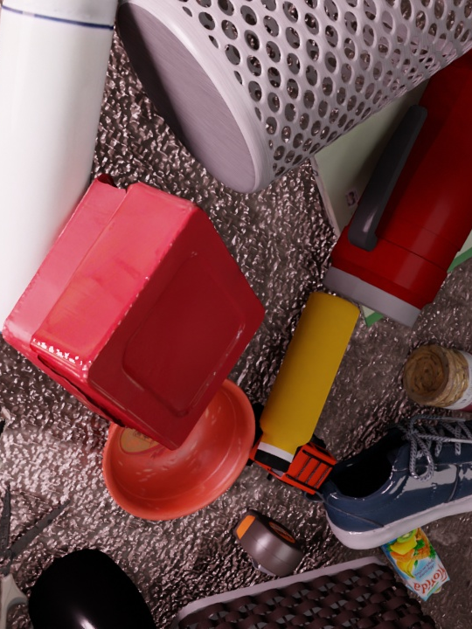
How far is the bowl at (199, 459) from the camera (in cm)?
63.5
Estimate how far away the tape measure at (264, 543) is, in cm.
72.2
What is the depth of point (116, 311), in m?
0.473
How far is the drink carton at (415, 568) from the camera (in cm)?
82.2
